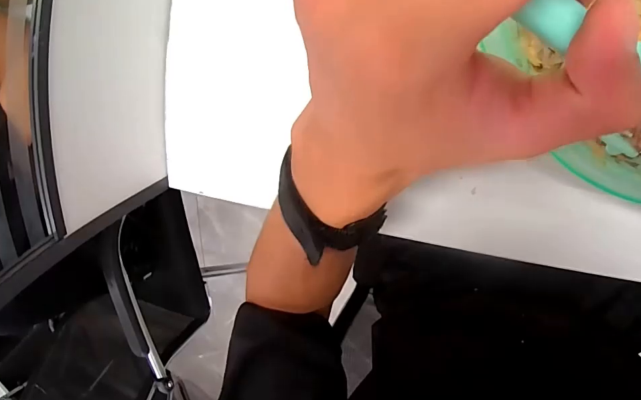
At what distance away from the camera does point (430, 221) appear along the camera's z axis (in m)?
0.299

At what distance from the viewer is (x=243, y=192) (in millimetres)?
354

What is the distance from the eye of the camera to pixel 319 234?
0.674ft

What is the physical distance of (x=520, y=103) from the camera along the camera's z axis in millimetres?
101

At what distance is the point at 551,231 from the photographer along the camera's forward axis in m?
0.261

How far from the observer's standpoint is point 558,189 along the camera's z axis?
24.6 centimetres

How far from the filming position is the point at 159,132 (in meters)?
0.358
